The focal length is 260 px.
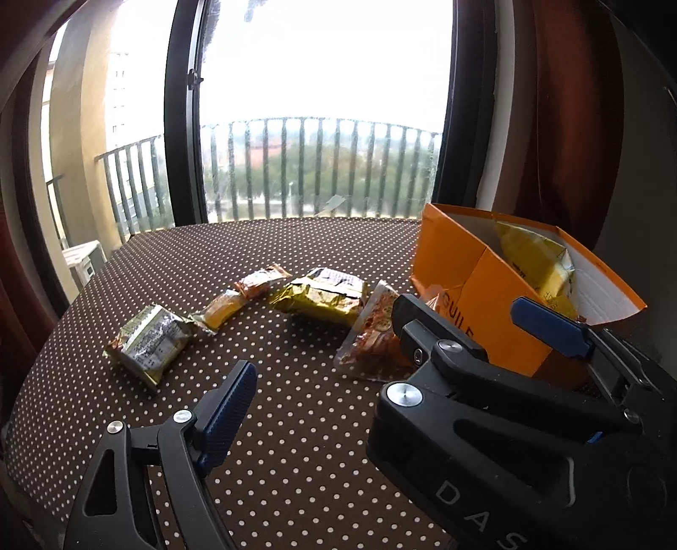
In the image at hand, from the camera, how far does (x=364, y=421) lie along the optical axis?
19.0 cm

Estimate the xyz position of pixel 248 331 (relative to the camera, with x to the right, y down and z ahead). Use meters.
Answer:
(-0.098, 0.042, 0.255)

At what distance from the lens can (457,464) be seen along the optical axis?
37mm

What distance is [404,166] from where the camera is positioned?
0.671m

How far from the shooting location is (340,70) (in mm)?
479

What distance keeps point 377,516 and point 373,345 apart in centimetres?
14.2

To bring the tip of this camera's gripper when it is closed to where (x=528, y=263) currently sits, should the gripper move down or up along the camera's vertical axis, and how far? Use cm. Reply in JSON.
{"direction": "up", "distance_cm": 6.7}

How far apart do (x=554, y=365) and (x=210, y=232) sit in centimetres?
51.8

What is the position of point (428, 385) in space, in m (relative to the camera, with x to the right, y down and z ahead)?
(0.022, 0.025, 0.064)

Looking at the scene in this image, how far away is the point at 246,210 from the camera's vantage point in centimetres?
66.0

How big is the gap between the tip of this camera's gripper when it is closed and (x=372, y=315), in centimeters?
10.1

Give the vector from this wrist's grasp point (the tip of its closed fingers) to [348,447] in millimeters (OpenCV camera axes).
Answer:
(3, 82, 40)

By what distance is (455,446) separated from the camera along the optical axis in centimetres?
4.1

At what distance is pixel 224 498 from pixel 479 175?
0.823m

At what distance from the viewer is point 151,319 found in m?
0.206

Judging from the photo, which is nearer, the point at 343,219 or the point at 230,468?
the point at 230,468

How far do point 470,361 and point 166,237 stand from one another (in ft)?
1.723

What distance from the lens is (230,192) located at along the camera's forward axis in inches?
24.25

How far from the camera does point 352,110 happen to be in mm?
553

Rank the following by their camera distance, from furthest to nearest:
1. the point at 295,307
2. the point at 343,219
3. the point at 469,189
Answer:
the point at 469,189
the point at 343,219
the point at 295,307

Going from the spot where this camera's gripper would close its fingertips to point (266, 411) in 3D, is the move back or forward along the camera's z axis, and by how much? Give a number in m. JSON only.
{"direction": "forward", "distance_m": 0.059}

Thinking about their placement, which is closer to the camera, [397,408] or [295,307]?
[397,408]

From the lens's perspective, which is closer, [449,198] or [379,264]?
[379,264]

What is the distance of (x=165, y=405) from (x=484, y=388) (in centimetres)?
23.6

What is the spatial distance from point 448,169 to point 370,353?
2.055ft

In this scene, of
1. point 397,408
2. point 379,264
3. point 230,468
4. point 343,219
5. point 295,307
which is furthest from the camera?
point 343,219

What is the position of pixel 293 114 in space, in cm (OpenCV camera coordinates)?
(-12.5, -43.2, 53.4)
